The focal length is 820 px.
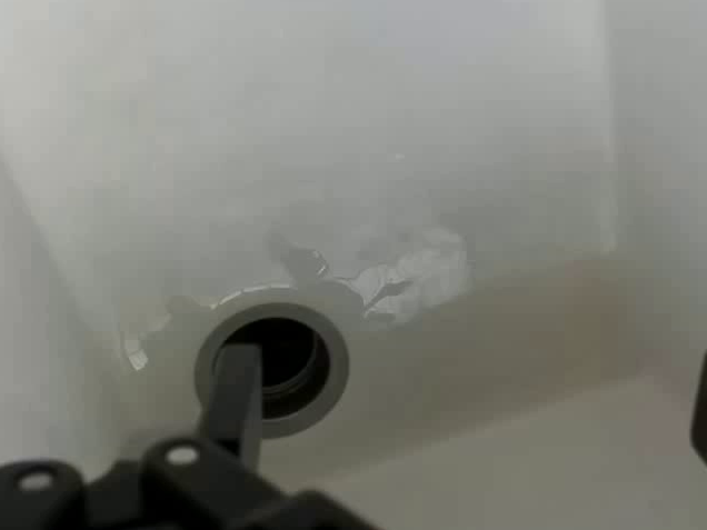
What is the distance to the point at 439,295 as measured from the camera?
23.57 inches

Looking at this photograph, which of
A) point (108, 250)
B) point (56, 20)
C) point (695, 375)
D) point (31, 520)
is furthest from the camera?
point (695, 375)

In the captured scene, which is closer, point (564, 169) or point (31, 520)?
point (31, 520)

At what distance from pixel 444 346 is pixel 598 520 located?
6.36 inches

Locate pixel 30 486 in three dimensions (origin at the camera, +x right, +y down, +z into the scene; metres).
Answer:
(-0.042, 0.029, 0.103)

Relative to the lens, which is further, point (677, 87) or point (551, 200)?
point (551, 200)

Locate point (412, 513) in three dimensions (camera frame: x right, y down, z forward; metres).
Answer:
(0.042, 0.179, 0.581)

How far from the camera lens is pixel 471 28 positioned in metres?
0.52

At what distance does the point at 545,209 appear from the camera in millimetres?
588

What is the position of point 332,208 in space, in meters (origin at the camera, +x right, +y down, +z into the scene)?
(-0.014, -0.038, 0.552)

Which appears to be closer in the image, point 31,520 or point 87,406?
point 31,520

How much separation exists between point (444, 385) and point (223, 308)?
0.601 feet

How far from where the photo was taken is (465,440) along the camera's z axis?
62.9 centimetres

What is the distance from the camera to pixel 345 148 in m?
0.54

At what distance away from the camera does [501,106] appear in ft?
1.80

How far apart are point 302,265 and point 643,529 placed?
0.28 m

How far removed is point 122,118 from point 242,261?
0.12m

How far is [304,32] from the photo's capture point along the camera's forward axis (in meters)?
0.50

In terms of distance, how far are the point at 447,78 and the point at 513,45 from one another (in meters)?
0.05

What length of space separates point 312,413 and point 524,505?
0.17 m

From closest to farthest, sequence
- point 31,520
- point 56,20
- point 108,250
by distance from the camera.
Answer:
point 31,520 < point 56,20 < point 108,250

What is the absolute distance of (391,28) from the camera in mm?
509

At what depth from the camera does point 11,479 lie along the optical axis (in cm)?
10.5
